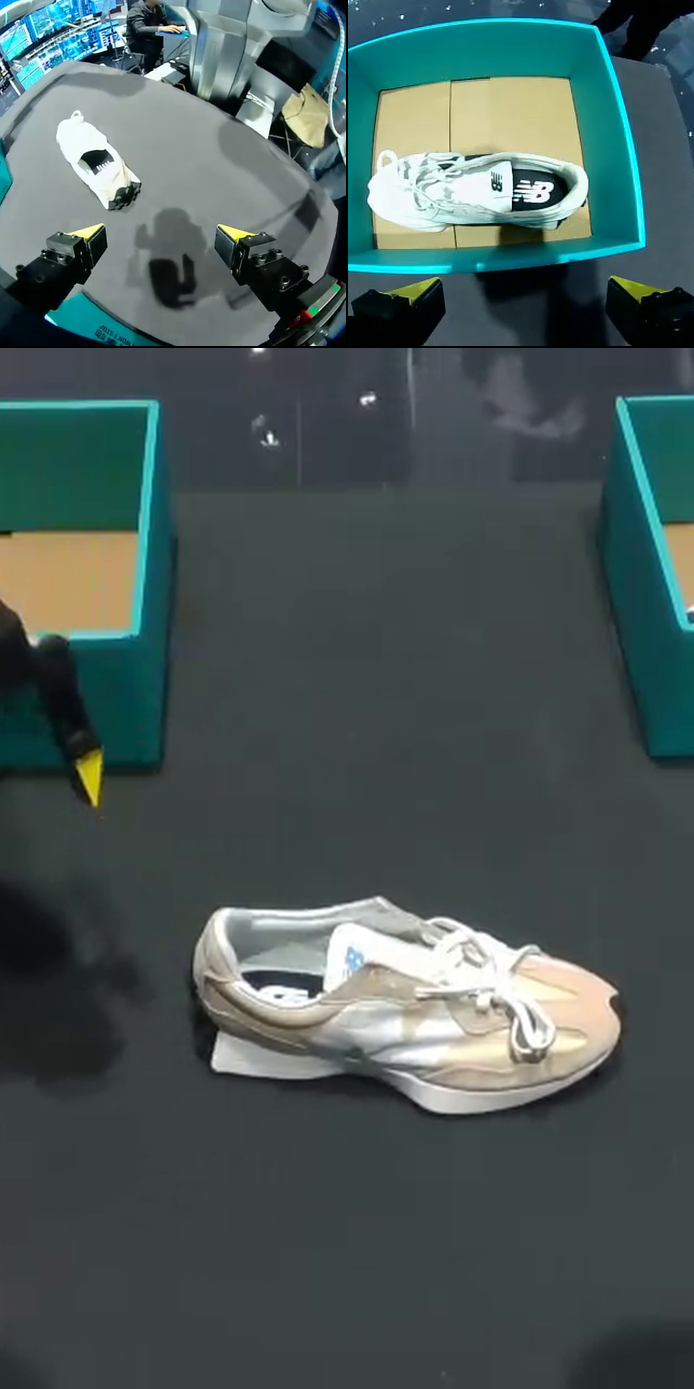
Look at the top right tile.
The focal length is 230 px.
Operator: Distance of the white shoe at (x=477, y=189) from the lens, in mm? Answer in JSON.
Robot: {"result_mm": 240}
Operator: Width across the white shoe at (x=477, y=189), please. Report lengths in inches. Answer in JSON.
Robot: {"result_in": 3.0}
